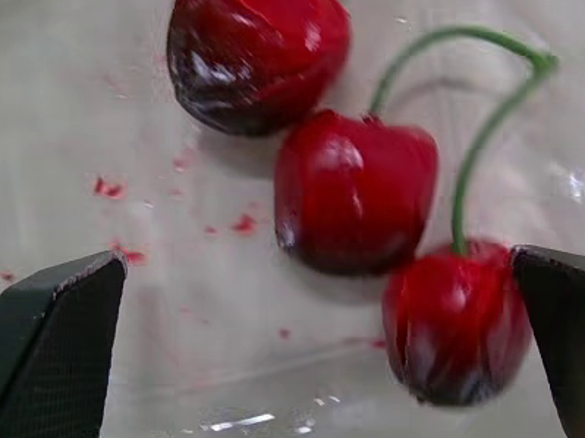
Query: Looking at this photo, what's the depth of the point at (x=263, y=138)?
a. 0.115 metres
b. 0.059 metres
Result: a.
Query: Looking at this photo, what's the depth of the point at (x=380, y=164)?
a. 0.345 metres
b. 0.182 metres
c. 0.654 metres
d. 0.096 metres
Result: d.
Query: Looking at this photo, what's the depth of the point at (x=553, y=21)?
a. 0.112 metres
b. 0.260 metres
c. 0.171 metres
Result: a.
Query: Looking at this photo, what's the depth of the point at (x=68, y=191)?
a. 0.189 metres
b. 0.114 metres
Result: b.
Query: Looking at this photo, what's the depth of the point at (x=500, y=258)?
a. 0.067 metres
b. 0.104 metres
Result: b.
